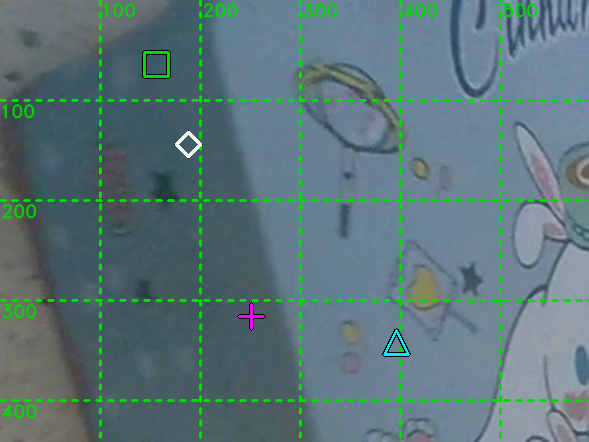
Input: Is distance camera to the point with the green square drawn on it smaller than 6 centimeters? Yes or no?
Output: No.
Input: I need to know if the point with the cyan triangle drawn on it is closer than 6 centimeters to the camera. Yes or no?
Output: No.
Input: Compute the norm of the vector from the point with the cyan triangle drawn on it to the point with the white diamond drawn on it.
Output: Roughly 4.3 centimeters.
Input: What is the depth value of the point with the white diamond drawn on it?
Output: Roughly 11.8 centimeters.
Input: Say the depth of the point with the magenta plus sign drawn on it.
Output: Roughly 11.7 centimeters.
